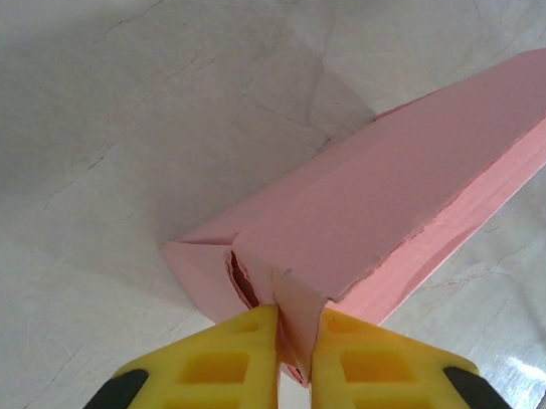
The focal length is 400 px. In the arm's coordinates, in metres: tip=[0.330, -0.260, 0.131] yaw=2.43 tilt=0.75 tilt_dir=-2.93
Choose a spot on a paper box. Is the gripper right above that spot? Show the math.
Paper box: pixel (406, 179)
Spot straight below the gripper: (192, 284)
Offset right in the image ≈ 0.026 m
Offset up in the image ≈ 0.036 m
Image right, in the arm's axes = (cos(yaw), sin(yaw)) = (cos(2.43), sin(2.43)) = (-0.757, 0.653)
Image up, in the arm's axes = (-sin(yaw), cos(yaw)) = (-0.653, -0.757)
Move = offset right × image right + offset up × image up = 0.026 × (-0.757, 0.653) + 0.036 × (-0.653, -0.757) = (-0.043, -0.010) m
New position = tip + move = (0.330, -0.260) + (-0.043, -0.010) = (0.287, -0.270) m
Length of the move = √((-0.043)² + (-0.010)²) = 0.044 m
Lined up (within 0.02 m)? 0.044 ≥ 0.02, so no
